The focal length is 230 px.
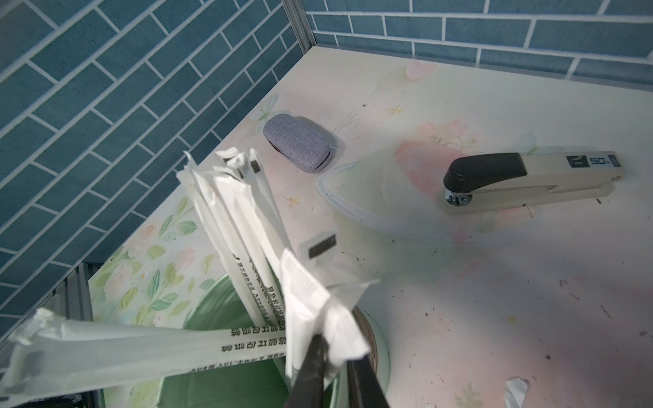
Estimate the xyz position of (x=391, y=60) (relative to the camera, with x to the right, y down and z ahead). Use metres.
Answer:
(0.119, -0.273, 0.444)

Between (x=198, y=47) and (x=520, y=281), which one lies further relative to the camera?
(x=198, y=47)

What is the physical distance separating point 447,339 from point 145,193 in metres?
0.628

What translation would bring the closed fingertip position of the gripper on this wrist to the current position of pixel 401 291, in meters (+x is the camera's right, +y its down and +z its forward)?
(0.079, 0.031, 0.157)

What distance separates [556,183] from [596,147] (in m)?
0.091

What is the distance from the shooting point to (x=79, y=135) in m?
0.410

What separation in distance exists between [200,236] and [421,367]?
378 millimetres

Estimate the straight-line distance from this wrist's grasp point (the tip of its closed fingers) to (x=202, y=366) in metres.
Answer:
0.090

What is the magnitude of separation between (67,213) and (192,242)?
10.87 inches

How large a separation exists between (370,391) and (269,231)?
0.063 meters

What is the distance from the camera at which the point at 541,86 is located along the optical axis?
0.310m

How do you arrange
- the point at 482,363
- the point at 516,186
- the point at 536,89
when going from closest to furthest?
the point at 482,363, the point at 516,186, the point at 536,89

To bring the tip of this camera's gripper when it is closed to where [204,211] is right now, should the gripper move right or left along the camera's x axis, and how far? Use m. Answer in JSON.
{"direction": "left", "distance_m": 0.060}

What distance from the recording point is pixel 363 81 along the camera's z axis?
44.6 centimetres

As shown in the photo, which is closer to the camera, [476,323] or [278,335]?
[278,335]

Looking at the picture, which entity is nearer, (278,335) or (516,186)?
(278,335)

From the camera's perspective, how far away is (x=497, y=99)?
1.063ft

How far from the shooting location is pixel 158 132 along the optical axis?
488mm

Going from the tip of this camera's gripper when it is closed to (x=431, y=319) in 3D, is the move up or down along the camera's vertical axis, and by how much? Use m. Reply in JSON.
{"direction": "down", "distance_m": 0.050}

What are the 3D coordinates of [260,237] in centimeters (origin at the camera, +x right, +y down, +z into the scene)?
(-3.0, 1.1, 10.1)

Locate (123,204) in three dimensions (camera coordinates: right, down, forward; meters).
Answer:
(-0.449, -0.016, 0.500)

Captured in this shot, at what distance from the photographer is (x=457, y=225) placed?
10.37 inches

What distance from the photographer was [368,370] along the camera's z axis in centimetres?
7.2

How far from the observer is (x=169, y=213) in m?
0.467

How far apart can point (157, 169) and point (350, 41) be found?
1.708 ft

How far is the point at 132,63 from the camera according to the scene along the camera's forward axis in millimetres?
418

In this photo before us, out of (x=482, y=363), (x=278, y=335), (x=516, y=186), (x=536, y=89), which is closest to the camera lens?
(x=278, y=335)
